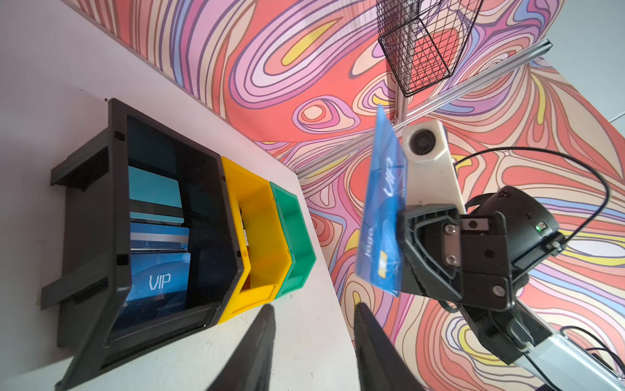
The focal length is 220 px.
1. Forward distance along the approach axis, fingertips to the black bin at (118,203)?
6.8 cm.
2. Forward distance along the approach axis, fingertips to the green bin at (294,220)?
34.8 cm.
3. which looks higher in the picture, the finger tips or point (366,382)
The finger tips.
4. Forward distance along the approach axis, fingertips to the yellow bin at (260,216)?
25.6 cm.
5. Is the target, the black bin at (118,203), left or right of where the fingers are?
Left.
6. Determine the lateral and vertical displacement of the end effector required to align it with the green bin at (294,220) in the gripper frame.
Left 4.0 cm, then down 18.1 cm.
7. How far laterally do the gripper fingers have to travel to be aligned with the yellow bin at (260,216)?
Left 8.8 cm.
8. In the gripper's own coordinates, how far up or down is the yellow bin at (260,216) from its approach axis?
Down 11.4 cm.
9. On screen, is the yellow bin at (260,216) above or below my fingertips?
Above.
